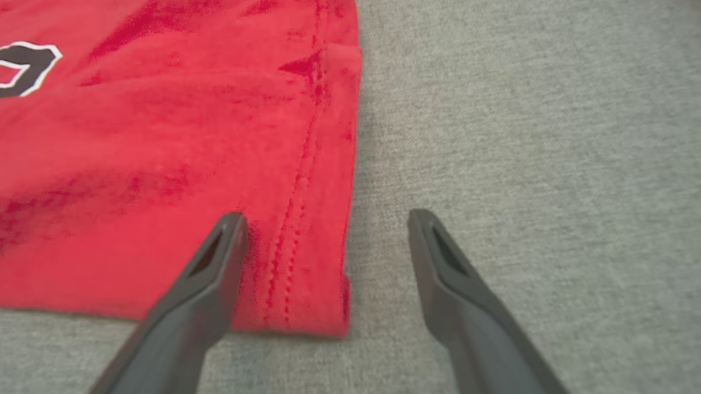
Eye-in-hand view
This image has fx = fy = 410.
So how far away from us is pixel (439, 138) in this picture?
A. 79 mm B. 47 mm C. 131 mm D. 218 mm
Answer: C
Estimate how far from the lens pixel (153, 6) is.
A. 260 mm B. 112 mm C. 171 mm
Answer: C
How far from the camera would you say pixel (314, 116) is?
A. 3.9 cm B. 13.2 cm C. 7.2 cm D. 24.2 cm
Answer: B
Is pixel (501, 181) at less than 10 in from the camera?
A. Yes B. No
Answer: A
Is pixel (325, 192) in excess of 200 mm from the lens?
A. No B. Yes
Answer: A
